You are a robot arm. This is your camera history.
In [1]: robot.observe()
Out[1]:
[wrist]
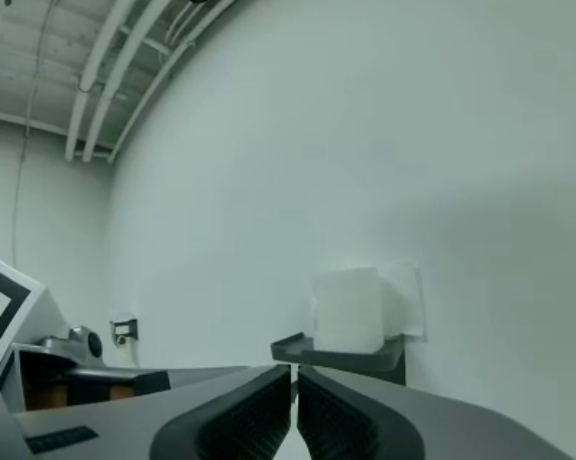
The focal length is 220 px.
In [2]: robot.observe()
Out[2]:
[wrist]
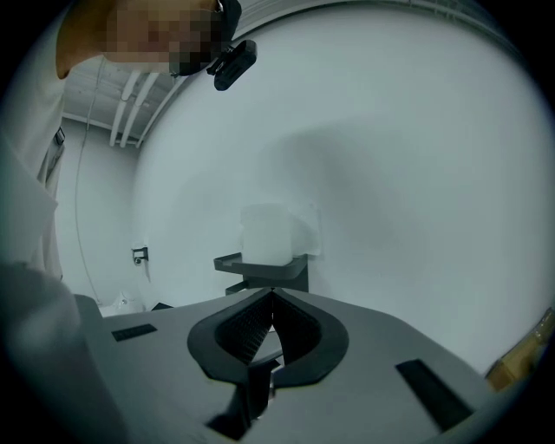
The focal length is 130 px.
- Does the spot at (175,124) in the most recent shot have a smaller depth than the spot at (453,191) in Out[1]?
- no
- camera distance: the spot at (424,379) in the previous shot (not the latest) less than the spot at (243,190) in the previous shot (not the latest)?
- yes
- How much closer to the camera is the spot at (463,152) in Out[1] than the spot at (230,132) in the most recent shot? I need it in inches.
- 4.6 inches
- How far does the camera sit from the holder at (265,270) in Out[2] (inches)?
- about 7.2 inches
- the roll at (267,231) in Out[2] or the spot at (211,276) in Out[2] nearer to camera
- the roll at (267,231) in Out[2]
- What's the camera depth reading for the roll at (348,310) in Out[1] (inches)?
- about 9.2 inches
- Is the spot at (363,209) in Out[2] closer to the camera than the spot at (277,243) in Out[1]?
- yes
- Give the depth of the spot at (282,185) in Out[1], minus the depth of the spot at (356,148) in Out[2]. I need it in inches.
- 8.5 inches
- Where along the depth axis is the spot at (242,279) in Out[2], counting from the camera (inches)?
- about 12.3 inches
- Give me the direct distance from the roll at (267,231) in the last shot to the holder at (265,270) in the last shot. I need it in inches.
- about 2.4 inches
